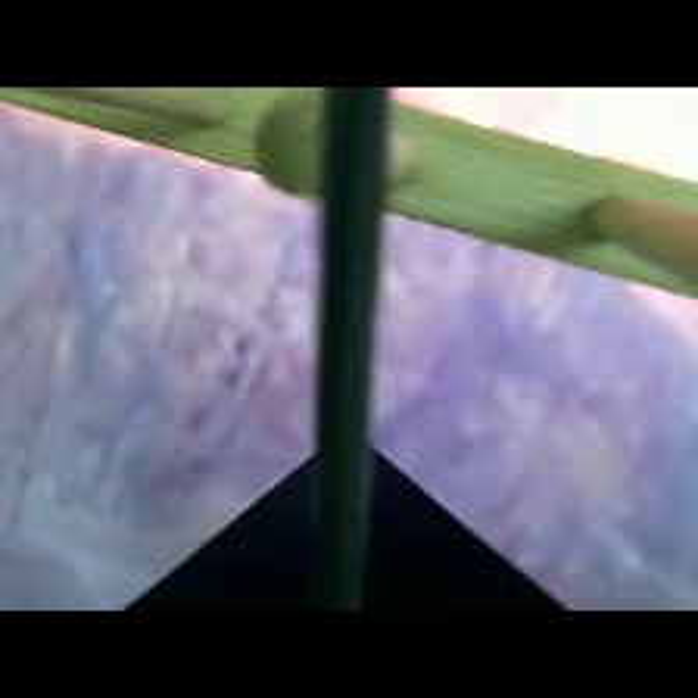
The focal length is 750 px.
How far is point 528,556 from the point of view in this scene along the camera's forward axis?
17.7cm
